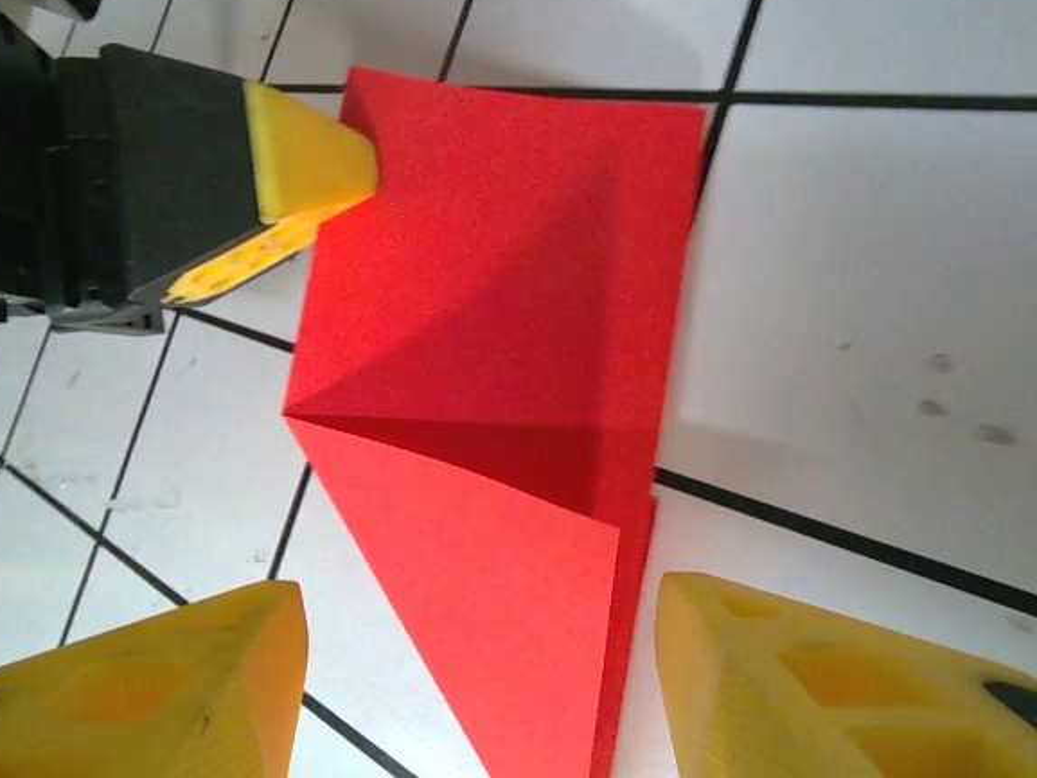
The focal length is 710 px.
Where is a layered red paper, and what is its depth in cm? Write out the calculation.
Position in the image: (556, 198)
Edge pixels: (440, 686), (517, 96)
Apparent size = sqrt((517 - 440)**2 + (686 - 96)**2) = 595 px
Physical size ~ 16.4 cm
Depth = focal length * physical size / apparent size = 710 * 16.4 / 595 = 19.6 cm
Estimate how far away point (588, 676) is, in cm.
16.2
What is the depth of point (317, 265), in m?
0.205
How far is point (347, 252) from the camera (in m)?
0.202
